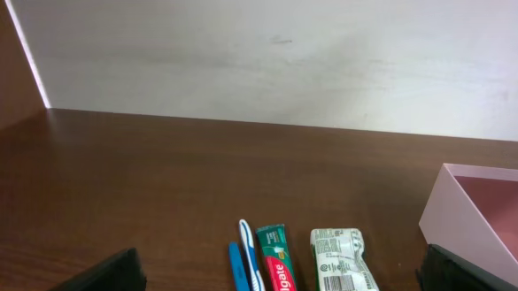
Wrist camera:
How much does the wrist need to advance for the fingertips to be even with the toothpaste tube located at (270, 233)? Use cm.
18.6 centimetres in the pointing direction.
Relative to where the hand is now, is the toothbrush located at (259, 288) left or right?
Left.
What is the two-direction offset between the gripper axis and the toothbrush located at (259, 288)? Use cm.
Aligning the claw with the toothbrush located at (259, 288) in the tool frame takes 2.3 centimetres to the left and 15.0 centimetres down.
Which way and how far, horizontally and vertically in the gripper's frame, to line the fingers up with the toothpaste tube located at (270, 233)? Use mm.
It's 16 millimetres to the left and 148 millimetres down.
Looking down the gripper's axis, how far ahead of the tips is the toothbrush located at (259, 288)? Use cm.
Looks like 11.3 centimetres.
